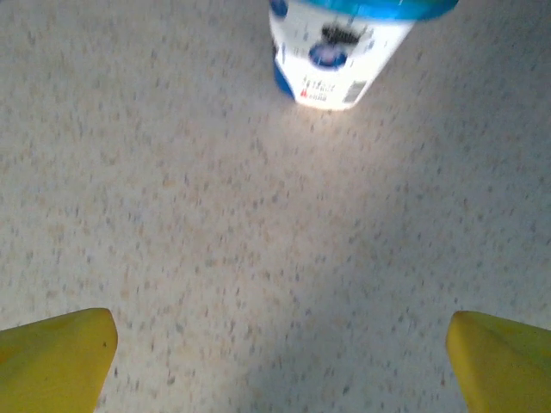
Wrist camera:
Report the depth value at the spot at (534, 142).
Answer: 9.3 in
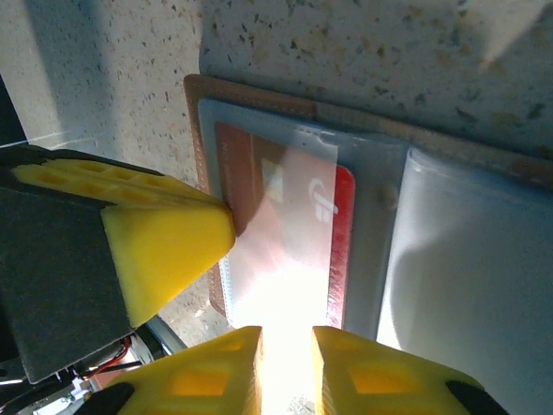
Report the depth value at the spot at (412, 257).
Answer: 3.0 in
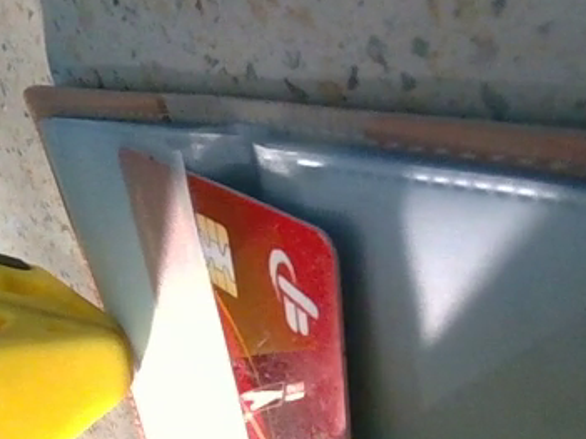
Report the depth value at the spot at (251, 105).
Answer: 3.6 in
